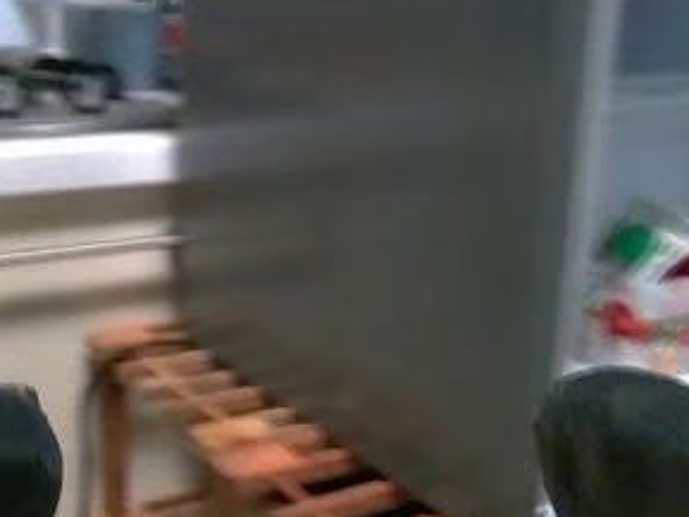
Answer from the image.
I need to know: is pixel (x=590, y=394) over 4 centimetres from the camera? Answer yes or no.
Yes.
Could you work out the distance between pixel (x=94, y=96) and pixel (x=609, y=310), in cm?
About 48.4 centimetres.
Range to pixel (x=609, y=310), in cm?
About 64.3 centimetres.
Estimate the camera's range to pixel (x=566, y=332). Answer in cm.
About 46.5 centimetres.
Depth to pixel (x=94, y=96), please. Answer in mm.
About 860 millimetres.
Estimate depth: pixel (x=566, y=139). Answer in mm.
About 432 millimetres.
